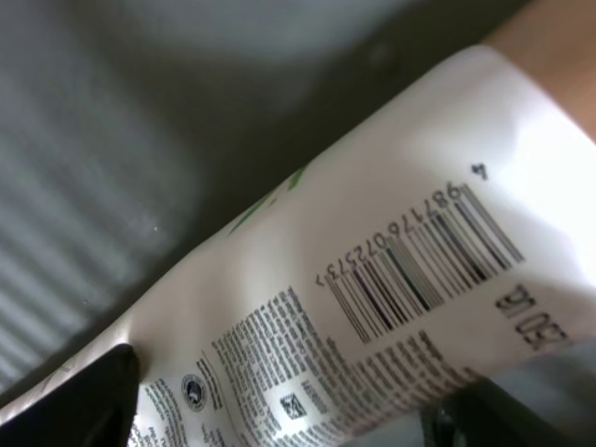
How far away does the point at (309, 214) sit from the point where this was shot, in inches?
3.0 in
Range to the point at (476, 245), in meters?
0.060 m
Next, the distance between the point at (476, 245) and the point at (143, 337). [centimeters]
7.5 cm
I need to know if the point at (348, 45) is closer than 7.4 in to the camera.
Yes
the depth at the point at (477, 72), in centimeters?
6.4 cm
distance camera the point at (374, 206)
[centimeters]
6.9 cm
